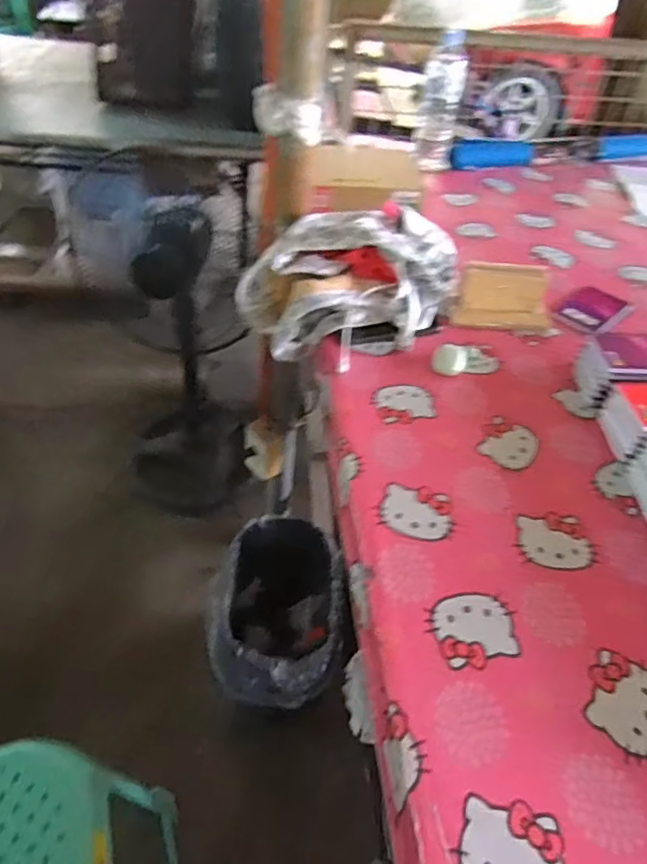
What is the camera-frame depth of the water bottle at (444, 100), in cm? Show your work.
Opposite edges: (452, 29), (429, 171)
Real size parallel to the image plane ≈ 31.8 cm
Size in the image = √((452 − 429)² + (171 − 29)²) = 144 px
Focal length ≈ 580 px
Distance from the camera = focal length × real size ÷ size in the image = 580 × 31.8 ÷ 144 = 128.1 cm
